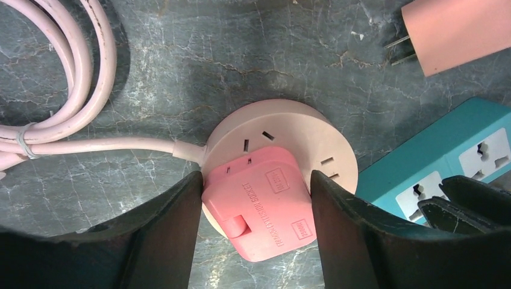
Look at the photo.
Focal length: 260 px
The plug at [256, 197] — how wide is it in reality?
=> It measures about 5.2 centimeters.
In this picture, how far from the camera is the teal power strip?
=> 16.9 centimeters from the camera.
